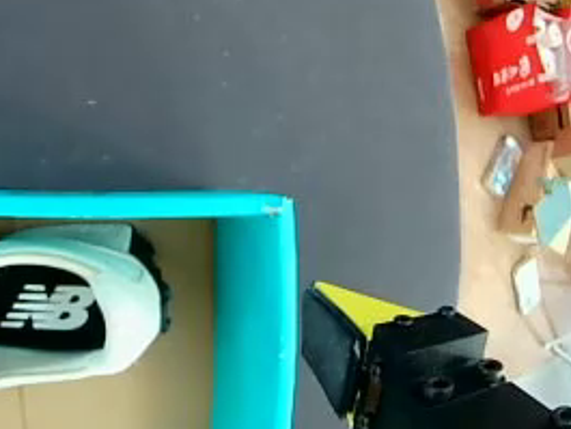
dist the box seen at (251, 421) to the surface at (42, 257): 152mm.
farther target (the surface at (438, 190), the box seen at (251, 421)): The surface at (438, 190).
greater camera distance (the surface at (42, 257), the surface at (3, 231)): The surface at (3, 231).
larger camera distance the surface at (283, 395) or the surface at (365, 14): The surface at (365, 14).
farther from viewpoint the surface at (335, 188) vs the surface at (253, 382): The surface at (335, 188).
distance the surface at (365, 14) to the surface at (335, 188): 156mm.
